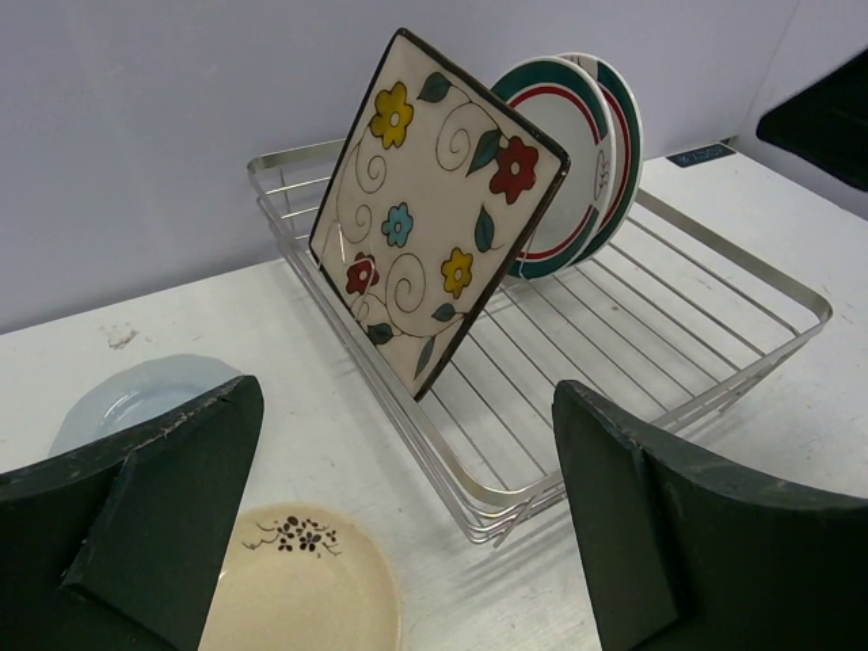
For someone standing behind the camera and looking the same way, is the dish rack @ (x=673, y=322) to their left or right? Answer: Right.
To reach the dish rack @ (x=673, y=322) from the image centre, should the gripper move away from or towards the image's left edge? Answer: Away from.
